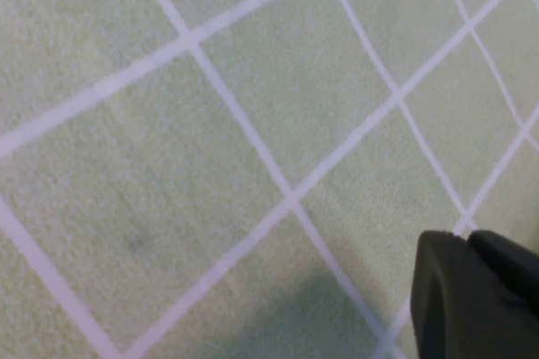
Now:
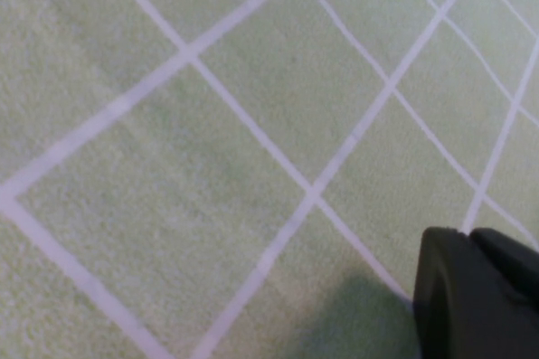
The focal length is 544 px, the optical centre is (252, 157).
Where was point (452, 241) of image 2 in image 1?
on the gripper
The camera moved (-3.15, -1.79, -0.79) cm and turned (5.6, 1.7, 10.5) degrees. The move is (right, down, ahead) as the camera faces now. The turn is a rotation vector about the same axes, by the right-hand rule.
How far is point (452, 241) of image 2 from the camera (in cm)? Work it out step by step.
In image 1: it moves with the camera, so can't triangulate
Estimated depth: about 10.4 cm
